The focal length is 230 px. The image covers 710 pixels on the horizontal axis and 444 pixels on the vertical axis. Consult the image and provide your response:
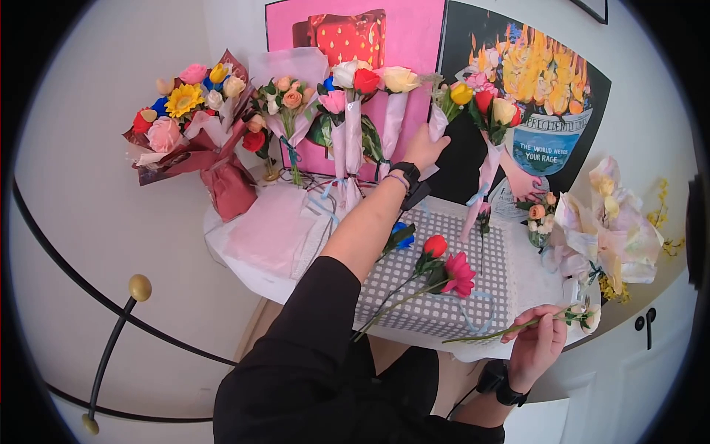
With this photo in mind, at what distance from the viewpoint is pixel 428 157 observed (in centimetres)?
40.6

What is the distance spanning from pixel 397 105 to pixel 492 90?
0.763 ft

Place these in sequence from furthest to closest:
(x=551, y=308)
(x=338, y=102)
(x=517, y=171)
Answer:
(x=517, y=171)
(x=338, y=102)
(x=551, y=308)

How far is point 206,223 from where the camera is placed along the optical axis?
59.9cm

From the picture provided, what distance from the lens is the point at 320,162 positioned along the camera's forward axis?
691 mm

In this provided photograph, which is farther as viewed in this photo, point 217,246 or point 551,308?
point 217,246

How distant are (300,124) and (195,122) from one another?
0.944 ft

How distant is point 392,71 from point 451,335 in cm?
58.5

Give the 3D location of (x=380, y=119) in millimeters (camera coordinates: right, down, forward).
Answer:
(60, -289, 531)

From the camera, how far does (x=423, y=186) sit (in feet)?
1.387

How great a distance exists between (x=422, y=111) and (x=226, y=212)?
61.2cm

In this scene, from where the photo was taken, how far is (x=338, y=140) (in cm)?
51.8

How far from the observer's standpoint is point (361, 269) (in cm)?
31.7

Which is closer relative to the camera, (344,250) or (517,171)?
(344,250)

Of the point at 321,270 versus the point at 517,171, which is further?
the point at 517,171

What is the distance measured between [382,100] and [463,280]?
0.461 m

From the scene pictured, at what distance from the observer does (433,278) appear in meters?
0.464

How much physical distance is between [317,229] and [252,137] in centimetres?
31.4

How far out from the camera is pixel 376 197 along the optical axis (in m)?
0.351

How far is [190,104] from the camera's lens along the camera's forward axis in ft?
1.085

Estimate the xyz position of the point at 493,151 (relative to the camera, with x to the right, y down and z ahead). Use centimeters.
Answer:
(29.7, -17.7, 40.7)

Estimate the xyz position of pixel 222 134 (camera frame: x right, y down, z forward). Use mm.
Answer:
(-314, -229, 424)

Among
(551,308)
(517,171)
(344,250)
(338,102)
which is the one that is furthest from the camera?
(517,171)
